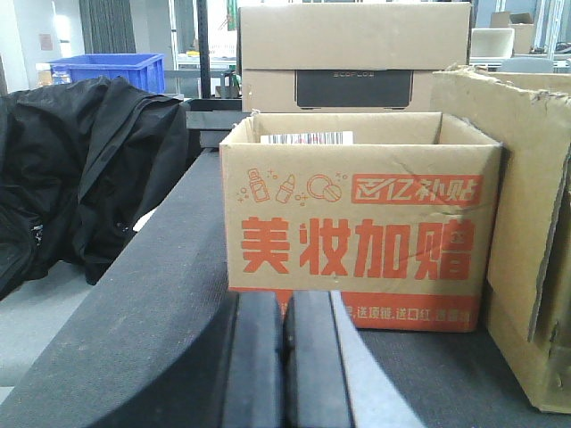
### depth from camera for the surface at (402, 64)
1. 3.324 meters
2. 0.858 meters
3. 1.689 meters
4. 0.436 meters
2

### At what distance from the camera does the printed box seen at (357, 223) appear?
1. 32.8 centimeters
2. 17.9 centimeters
1

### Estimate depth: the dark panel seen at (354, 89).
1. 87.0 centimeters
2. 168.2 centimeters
1

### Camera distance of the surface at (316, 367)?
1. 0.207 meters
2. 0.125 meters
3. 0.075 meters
3

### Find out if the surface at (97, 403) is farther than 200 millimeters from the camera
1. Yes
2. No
1

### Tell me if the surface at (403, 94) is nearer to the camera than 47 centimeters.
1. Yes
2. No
2

